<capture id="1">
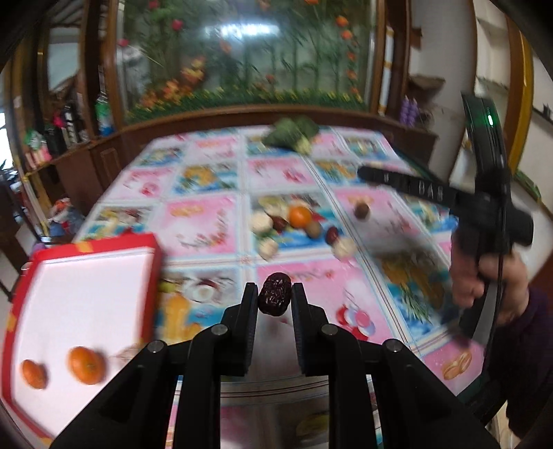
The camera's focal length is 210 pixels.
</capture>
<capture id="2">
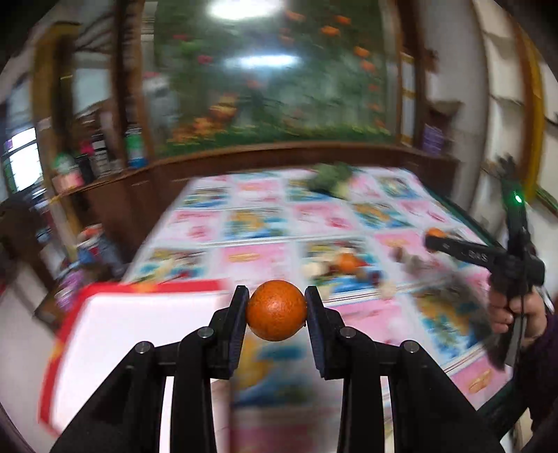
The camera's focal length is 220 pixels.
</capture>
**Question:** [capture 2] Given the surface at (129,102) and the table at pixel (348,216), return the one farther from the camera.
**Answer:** The surface at (129,102).

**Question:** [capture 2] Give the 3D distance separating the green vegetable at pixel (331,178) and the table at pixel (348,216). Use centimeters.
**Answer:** Roughly 12.7 centimetres.

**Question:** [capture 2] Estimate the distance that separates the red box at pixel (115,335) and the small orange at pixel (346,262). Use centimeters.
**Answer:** Roughly 35.8 centimetres.

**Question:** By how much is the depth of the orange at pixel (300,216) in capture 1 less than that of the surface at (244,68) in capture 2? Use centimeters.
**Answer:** 76.8 centimetres.

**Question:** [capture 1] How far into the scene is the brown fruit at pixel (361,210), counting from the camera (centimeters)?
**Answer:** Roughly 29.9 centimetres.

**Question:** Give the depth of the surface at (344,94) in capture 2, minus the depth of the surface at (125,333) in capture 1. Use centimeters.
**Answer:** 104.8 centimetres.

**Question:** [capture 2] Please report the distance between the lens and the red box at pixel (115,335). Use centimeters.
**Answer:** Roughly 21.3 centimetres.

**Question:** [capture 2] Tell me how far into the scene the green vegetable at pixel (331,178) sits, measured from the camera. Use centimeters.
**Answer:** Roughly 53.3 centimetres.

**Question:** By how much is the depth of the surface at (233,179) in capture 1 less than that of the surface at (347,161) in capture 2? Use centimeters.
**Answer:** 95.2 centimetres.

